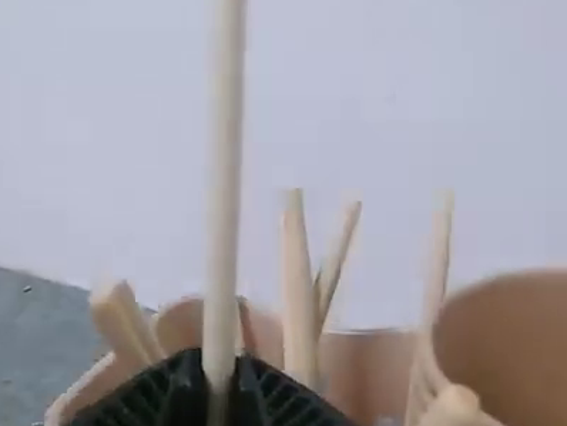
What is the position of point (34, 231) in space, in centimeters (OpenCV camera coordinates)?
(-21.0, 1.6, 53.5)

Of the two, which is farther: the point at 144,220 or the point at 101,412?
the point at 144,220

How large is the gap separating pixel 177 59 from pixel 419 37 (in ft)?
0.526

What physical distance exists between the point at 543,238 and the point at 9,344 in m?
0.347

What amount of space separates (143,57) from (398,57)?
176 millimetres

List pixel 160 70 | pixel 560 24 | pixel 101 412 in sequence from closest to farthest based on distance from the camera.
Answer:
1. pixel 101 412
2. pixel 560 24
3. pixel 160 70

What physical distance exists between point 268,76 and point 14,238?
0.926 feet

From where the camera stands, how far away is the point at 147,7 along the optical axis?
16.92 inches

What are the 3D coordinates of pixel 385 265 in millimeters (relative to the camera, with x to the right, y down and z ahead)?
(66, 34, 427)

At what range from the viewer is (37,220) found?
529mm

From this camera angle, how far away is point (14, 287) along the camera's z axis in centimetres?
50.1

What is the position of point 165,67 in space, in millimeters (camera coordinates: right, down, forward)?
(-80, -99, 439)

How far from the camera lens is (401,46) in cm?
37.4

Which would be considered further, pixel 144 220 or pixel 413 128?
pixel 144 220

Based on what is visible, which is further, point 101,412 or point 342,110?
point 342,110

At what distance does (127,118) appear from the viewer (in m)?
0.465

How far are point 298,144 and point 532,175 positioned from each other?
0.138m

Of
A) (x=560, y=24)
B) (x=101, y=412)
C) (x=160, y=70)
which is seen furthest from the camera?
(x=160, y=70)

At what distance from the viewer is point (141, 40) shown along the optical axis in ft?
1.443

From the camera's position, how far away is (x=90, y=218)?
51.0cm

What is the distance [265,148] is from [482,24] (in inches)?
5.88

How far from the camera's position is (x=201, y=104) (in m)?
0.439

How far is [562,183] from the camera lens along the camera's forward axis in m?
0.373
